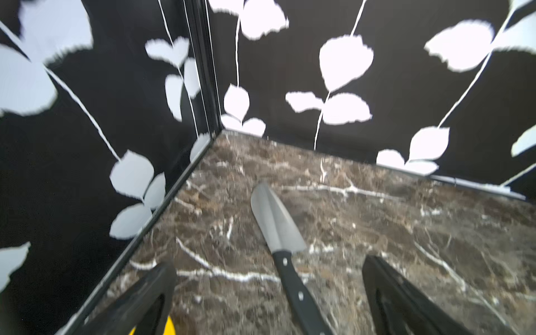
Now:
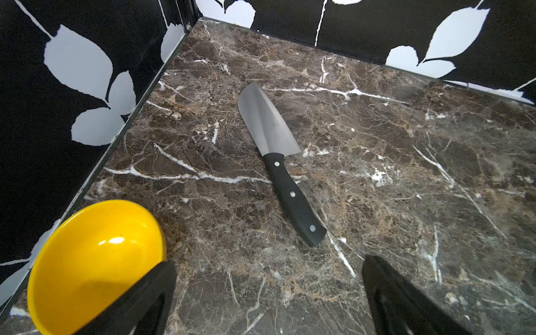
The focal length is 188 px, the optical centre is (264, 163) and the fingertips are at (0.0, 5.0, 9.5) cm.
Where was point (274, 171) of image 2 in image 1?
[282, 269]
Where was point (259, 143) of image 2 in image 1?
[268, 239]
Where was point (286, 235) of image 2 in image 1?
out of view
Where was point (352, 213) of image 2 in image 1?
[363, 319]
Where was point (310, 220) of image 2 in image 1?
[319, 326]
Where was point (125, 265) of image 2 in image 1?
out of view
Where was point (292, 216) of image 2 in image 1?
[301, 321]
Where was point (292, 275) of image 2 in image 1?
out of view
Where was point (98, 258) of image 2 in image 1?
out of view
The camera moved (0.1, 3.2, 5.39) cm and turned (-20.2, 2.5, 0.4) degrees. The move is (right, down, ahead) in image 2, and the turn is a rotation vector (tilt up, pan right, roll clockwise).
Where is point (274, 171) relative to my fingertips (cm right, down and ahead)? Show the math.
Same point in image 1: (282, 269)
Lens distortion: small, but non-square pixels can throw off triangulation
Depth by eye ≈ 26.8 cm
Right of the camera ≈ 1.3 cm
Down from the camera ≈ 1.0 cm
Offset = (right, down, depth) − fingertips = (1.3, 1.0, 26.8) − (0.0, 5.0, 9.5) = (1.3, -4.0, 17.3) cm
Is that point where the fingertips would close? no
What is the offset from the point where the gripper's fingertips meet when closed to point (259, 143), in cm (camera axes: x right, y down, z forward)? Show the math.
Same point in image 1: (268, 239)
Lens distortion: small, but non-square pixels can throw off triangulation
Depth by eye ≈ 29.2 cm
Right of the camera ≈ -0.9 cm
Down from the camera ≈ -3.0 cm
Offset = (right, down, depth) − fingertips = (-0.9, -3.0, 29.2) − (0.0, 5.0, 9.5) = (-0.9, -8.0, 19.7) cm
Is that point where the fingertips would close? no
